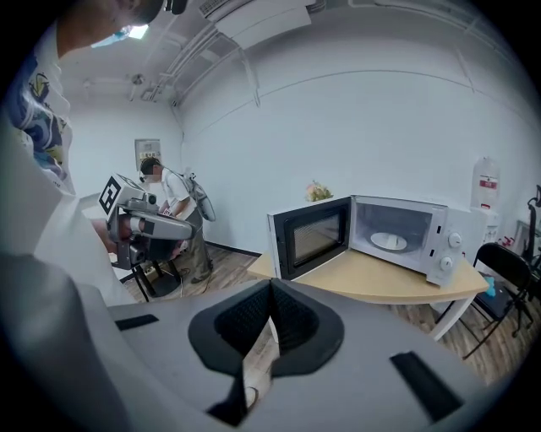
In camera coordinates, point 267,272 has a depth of 0.46 m.
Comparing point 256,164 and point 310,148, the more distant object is point 256,164.
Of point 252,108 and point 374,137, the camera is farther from point 252,108.
